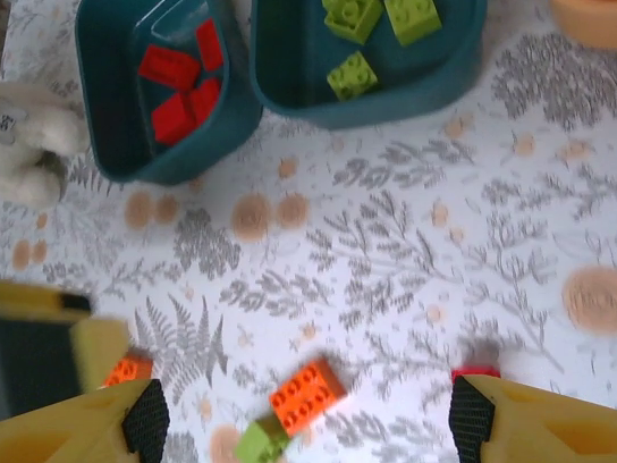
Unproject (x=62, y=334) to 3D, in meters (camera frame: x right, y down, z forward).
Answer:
(-0.106, 0.044, 0.189)

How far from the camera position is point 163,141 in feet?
1.357

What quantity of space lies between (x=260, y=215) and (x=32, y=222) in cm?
35.4

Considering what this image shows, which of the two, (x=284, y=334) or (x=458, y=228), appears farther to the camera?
(x=284, y=334)

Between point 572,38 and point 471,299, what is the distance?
17.6 cm

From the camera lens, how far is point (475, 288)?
0.945 feet

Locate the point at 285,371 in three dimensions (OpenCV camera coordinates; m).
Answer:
(-0.018, 0.109, 0.347)

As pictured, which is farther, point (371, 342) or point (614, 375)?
point (371, 342)

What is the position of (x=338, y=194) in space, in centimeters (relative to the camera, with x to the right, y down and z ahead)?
(2.3, -2.9, 34.7)

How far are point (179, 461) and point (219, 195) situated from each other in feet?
0.774

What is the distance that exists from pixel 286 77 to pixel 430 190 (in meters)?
0.144

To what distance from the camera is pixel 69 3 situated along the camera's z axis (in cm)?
59.3

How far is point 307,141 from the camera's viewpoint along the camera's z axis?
36.9cm

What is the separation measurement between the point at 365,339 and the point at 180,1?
40.2cm

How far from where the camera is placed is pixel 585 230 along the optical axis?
0.863ft

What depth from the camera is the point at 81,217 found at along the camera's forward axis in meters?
0.505

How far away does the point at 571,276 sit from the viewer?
0.263 m

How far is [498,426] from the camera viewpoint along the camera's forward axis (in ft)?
0.242

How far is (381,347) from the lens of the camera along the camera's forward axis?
1.025 ft

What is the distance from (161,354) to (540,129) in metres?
0.362

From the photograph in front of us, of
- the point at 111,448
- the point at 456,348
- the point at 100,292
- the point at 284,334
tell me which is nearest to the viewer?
the point at 111,448

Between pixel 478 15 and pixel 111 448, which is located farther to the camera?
pixel 478 15

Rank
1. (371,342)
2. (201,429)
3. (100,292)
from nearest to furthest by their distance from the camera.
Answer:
(371,342) < (201,429) < (100,292)
